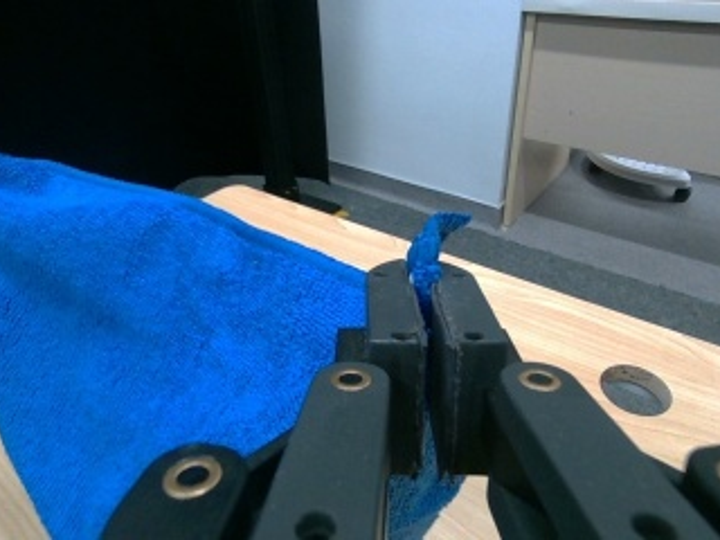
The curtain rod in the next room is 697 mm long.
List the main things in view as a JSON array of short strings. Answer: ["blue cloth", "black gripper", "wooden tabletop", "pale desk", "white wall panel", "grey floor"]
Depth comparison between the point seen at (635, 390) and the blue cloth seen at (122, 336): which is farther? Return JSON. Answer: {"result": "point seen at (635, 390)"}
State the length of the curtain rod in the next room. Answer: The curtain rod in the next room is 697 mm long.
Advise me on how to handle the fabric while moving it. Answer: Keep a firm grip on the pinched edge and move it slowly so it doesn't slip or bunch up.
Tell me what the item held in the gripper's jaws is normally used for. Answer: It looks like a towel, which is normally used for drying or wiping things.
